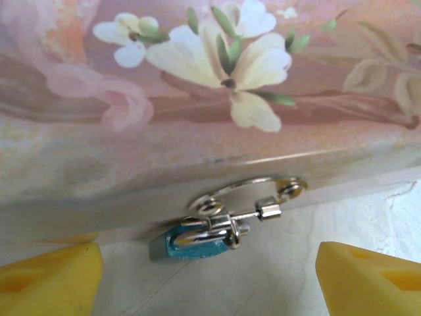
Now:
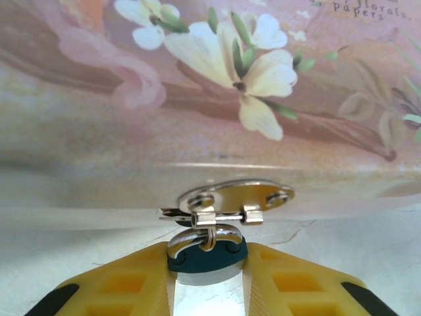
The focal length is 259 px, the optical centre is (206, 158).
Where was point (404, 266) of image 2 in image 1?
out of view
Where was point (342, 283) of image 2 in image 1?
on the gripper
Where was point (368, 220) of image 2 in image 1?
out of view
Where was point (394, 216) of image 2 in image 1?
out of view
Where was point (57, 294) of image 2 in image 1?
on the gripper
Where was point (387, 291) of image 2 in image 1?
out of view
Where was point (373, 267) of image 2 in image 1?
out of view
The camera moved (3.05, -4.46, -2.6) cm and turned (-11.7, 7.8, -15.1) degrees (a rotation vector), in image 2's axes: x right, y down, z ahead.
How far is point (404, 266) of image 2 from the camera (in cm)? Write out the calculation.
Same point in image 1: out of view, so can't triangulate
Estimated depth: about 21.7 cm
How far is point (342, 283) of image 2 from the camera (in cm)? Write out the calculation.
Same point in image 1: it moves with the camera, so can't triangulate
Estimated depth: about 6.3 cm
